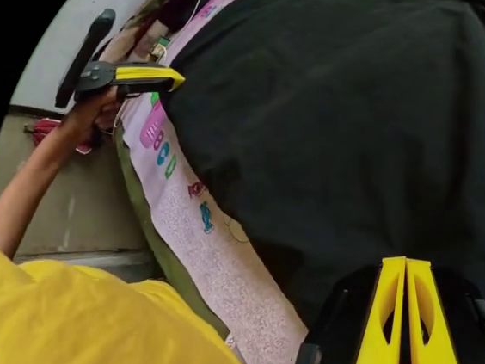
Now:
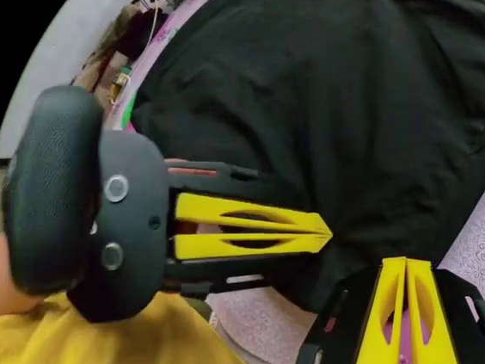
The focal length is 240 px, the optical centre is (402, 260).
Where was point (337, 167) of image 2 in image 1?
[409, 210]
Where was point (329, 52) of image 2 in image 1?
[414, 67]
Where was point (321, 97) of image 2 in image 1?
[399, 120]
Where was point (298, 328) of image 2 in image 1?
out of view
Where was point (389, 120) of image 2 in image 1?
[477, 169]
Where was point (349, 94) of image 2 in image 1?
[434, 125]
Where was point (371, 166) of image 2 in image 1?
[450, 219]
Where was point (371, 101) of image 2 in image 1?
[459, 140]
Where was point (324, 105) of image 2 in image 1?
[402, 131]
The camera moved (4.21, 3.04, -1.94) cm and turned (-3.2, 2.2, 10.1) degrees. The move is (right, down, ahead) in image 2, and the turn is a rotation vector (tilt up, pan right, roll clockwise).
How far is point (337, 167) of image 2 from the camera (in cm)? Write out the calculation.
In image 1: (409, 210)
Lens distortion: too large to triangulate
Depth by eye ≈ 17.3 cm
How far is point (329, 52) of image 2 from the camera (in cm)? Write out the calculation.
In image 1: (414, 67)
Lens distortion: too large to triangulate
Depth by eye ≈ 16.4 cm
